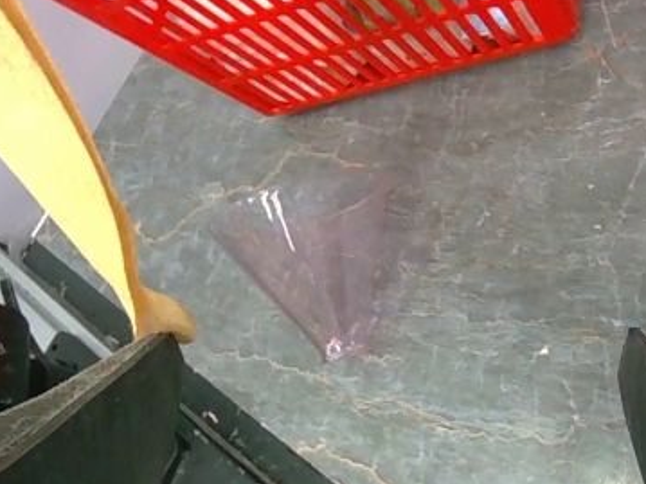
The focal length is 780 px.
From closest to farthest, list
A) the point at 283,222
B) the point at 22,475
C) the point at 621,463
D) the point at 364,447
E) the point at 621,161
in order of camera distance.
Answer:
the point at 22,475 → the point at 621,463 → the point at 621,161 → the point at 364,447 → the point at 283,222

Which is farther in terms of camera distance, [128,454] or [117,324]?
[117,324]

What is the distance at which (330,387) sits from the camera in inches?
18.88

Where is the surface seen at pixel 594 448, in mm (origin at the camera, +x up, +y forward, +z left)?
(-101, 362, -132)

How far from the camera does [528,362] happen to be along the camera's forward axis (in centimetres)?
40.2

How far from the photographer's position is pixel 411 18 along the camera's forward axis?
1.507 ft

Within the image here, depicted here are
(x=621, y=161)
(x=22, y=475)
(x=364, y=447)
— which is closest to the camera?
(x=22, y=475)

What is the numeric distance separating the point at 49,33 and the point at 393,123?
40.7 centimetres

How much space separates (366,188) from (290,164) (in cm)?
8.3

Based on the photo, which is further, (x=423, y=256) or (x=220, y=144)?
(x=220, y=144)

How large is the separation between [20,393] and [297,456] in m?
0.181

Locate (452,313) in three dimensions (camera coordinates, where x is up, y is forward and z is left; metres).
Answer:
(-0.042, 0.444, -0.076)

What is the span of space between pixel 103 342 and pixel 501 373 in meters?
0.353

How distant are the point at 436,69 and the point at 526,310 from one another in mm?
180

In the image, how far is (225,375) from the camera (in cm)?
54.0

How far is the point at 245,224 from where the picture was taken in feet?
1.930

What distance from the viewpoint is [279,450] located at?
1.601 ft

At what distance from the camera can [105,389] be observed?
118 mm

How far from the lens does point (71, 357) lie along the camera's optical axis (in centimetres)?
64.4

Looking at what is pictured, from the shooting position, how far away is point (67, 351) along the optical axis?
0.653 m

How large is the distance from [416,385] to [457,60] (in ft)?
0.687

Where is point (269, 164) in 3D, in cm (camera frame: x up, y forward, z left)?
(5.8, 60.0, 3.9)
